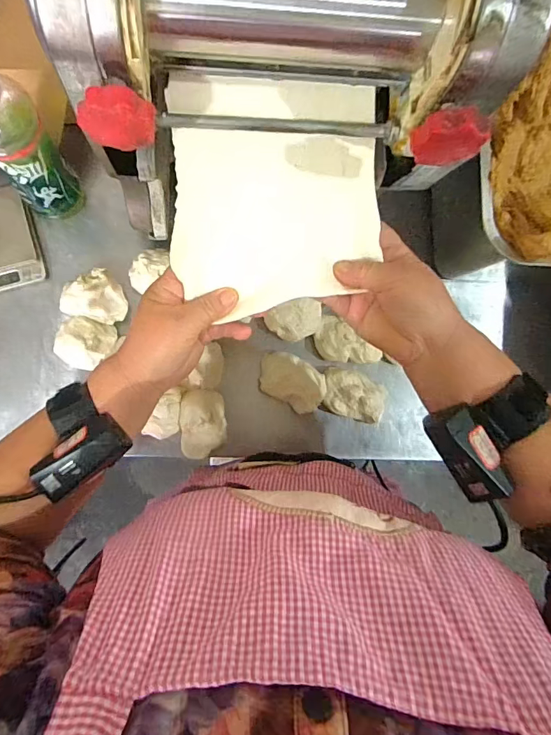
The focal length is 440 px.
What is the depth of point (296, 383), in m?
0.534
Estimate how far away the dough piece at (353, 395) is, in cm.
55.7
